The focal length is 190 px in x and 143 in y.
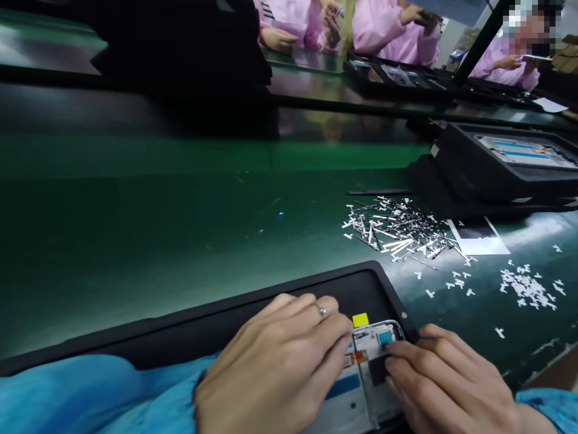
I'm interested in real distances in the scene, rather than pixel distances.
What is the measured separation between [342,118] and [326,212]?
4.699 ft

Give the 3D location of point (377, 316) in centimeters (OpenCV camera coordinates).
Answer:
(7.6, 12.3, 15.9)

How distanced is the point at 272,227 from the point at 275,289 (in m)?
0.09

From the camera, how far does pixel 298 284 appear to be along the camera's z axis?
0.19 m

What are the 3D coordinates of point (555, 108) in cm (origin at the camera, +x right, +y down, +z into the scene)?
(145.9, -85.9, 57.3)

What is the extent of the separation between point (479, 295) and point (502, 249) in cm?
10.8

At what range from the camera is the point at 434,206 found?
238mm

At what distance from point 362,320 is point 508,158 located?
0.28 m

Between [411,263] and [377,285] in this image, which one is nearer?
[377,285]

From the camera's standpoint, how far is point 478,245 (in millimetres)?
192

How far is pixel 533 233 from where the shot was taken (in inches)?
7.43

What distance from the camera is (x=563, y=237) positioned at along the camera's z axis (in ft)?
0.57

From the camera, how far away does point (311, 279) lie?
0.19m

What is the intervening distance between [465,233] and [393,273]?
5.78 inches

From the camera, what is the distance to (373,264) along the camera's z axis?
0.18 m

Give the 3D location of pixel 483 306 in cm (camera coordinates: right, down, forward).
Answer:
(20.7, 13.7, 14.8)

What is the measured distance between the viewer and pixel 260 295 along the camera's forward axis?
18.8 cm

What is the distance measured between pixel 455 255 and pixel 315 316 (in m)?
0.20

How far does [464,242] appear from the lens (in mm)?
197
